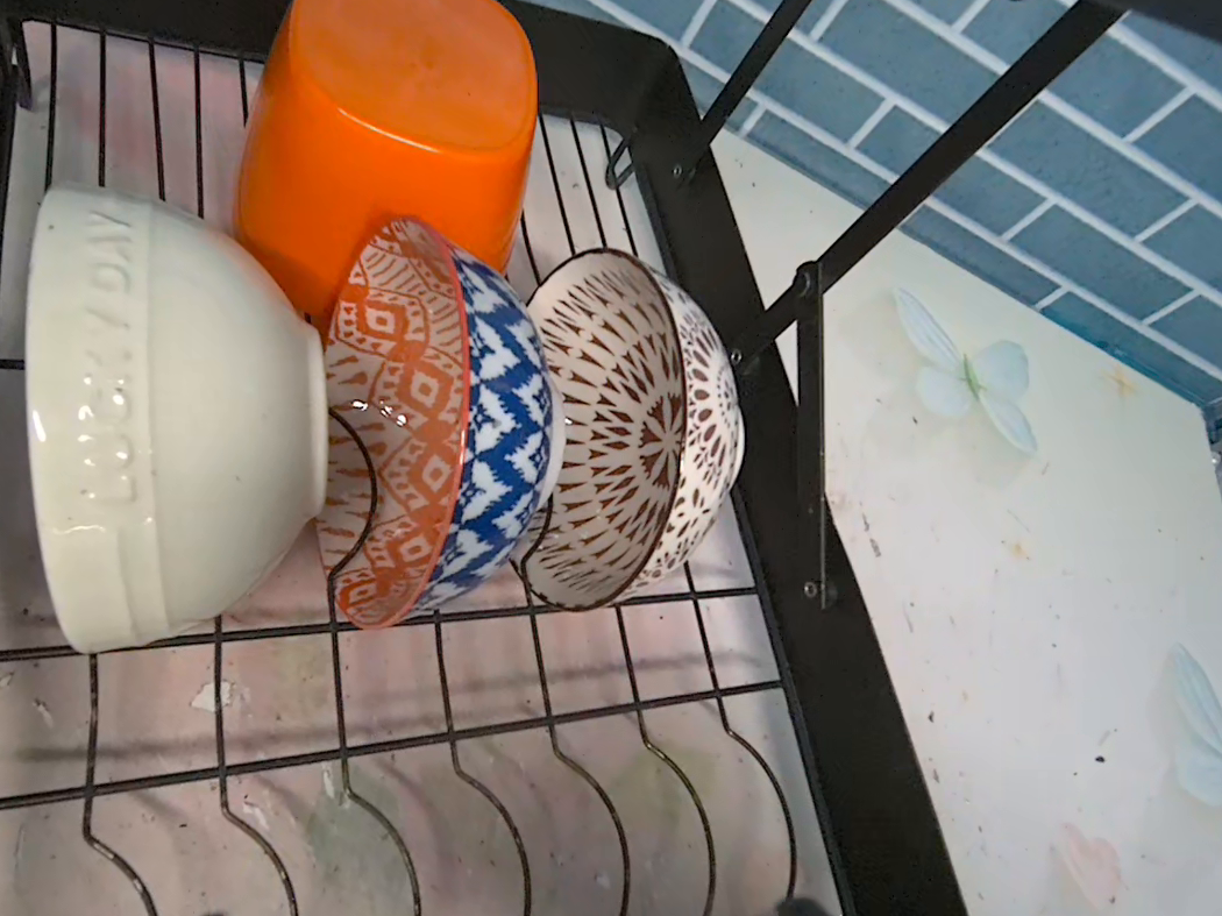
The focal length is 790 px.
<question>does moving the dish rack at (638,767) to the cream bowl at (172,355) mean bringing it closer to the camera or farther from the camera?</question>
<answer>closer</answer>
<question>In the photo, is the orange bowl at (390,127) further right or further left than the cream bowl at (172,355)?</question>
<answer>right</answer>
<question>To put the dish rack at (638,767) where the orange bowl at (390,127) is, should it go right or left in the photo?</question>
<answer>left</answer>
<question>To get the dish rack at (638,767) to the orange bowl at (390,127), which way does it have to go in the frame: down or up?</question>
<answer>up</answer>
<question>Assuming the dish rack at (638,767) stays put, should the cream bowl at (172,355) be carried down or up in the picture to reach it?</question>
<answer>down</answer>
